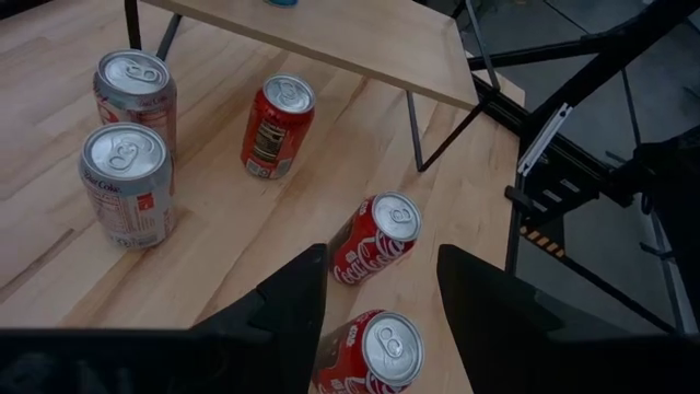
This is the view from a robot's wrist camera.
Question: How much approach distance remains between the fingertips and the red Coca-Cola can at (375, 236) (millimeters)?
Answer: 202 millimeters

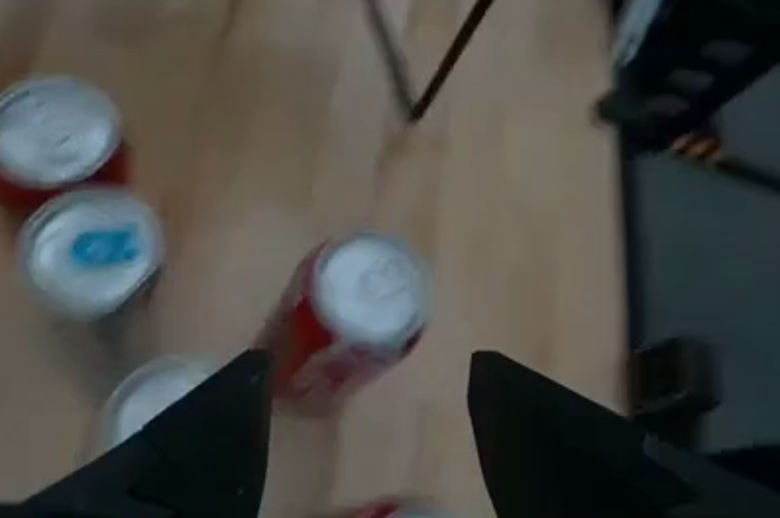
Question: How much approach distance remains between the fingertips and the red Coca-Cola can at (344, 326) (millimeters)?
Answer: 148 millimeters

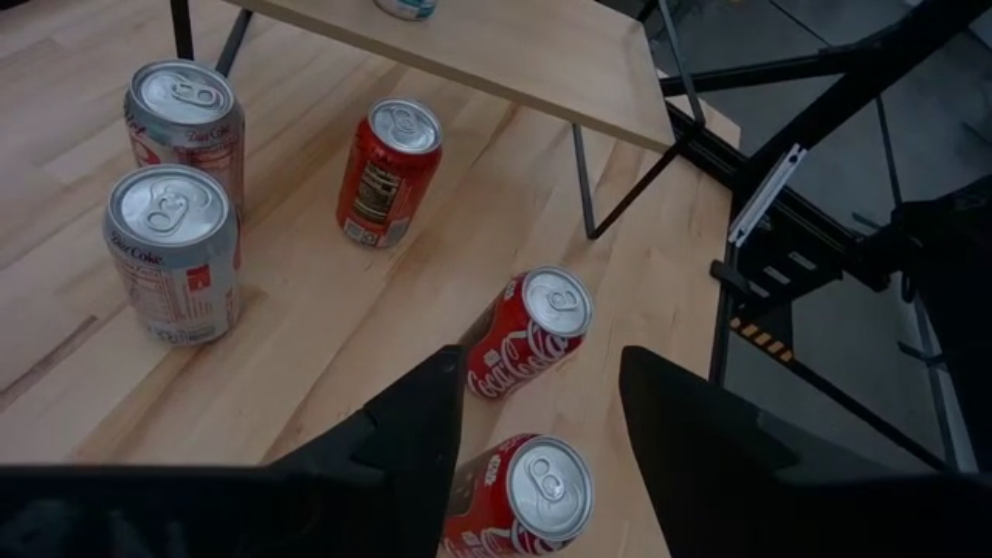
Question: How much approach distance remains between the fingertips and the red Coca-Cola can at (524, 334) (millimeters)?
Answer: 204 millimeters

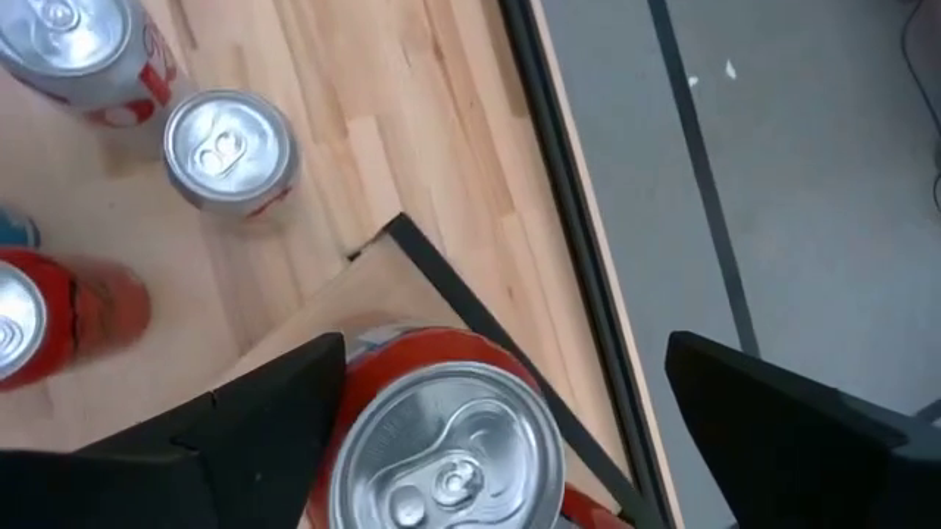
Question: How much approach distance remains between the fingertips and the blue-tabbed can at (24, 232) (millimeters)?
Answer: 172 millimeters

